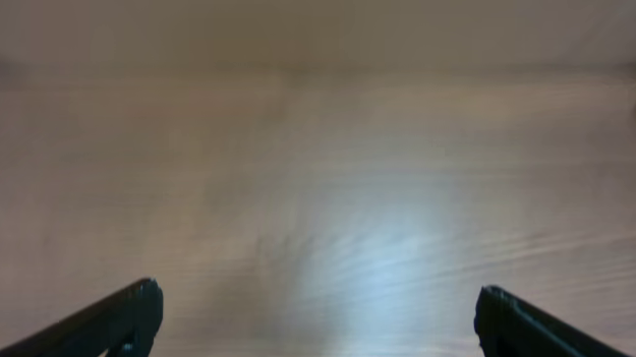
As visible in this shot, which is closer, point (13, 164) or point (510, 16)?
point (510, 16)

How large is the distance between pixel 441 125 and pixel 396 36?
15.6cm

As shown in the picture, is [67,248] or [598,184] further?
[598,184]

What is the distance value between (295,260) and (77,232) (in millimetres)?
293

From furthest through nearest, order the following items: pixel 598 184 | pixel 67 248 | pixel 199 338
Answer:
pixel 598 184 → pixel 67 248 → pixel 199 338

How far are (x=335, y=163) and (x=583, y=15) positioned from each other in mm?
363

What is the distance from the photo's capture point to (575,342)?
6.1 cm

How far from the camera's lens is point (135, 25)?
40.3 centimetres

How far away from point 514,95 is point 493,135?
9.1 cm

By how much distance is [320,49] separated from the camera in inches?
17.63

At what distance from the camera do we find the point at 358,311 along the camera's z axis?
1.315 ft

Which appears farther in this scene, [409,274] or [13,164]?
[13,164]

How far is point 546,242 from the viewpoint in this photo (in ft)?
1.426

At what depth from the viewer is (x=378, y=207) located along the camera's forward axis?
453 millimetres

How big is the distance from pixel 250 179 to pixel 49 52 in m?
0.317

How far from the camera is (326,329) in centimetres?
39.3

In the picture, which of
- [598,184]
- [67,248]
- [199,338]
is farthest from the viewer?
[598,184]

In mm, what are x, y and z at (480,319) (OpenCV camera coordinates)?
(46, 40, 93)

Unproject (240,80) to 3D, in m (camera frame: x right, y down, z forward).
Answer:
(-0.119, -0.150, 0.511)

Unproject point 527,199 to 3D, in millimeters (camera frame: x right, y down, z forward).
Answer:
(294, 30, 458)

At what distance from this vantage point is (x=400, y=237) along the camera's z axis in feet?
1.432

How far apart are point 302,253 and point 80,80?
0.430 metres

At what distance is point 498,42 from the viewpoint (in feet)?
1.451
